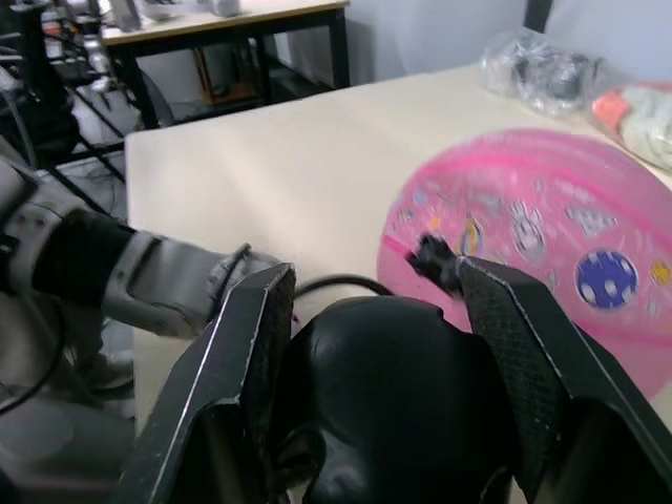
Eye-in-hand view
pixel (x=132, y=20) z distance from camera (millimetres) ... 1327
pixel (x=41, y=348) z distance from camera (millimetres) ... 357
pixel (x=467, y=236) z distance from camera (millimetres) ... 214
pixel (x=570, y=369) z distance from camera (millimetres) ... 58
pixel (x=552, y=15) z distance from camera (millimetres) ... 894
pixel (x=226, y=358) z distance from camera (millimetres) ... 62
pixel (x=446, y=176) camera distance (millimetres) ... 231
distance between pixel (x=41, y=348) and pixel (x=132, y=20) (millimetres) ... 1338
